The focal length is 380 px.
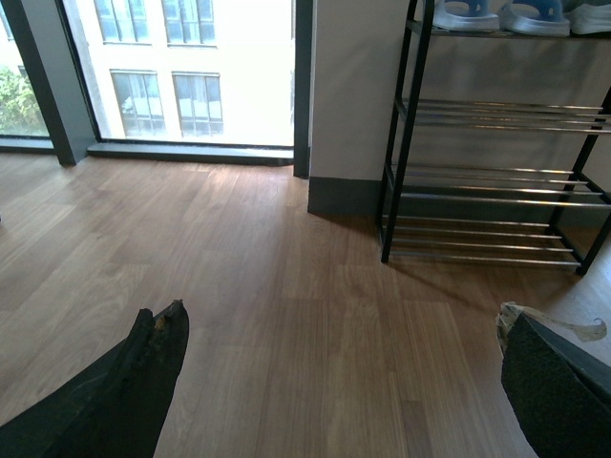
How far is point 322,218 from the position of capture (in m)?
1.112

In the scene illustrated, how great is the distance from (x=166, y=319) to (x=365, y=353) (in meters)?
0.676

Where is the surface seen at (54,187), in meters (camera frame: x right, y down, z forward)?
(-0.853, -0.160, 1.288)

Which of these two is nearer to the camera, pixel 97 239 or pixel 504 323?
pixel 504 323

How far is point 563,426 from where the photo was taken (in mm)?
76

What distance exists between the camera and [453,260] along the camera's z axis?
0.944 m

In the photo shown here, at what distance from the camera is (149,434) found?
0.081 m

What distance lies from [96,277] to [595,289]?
1160 millimetres

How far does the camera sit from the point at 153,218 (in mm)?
1113

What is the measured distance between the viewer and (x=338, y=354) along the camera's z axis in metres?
0.715

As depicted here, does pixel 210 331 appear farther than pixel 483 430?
Yes

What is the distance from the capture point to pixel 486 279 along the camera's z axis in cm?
88.9

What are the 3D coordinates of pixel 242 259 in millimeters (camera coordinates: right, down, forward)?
(-158, 62, 955)

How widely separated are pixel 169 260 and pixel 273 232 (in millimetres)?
280

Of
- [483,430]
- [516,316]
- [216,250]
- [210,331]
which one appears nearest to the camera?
[516,316]

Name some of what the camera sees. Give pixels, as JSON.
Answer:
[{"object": "rack", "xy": [495, 181]}, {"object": "tall window", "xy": [181, 72]}]

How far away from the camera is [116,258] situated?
0.962 m

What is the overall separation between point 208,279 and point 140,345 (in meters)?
0.841
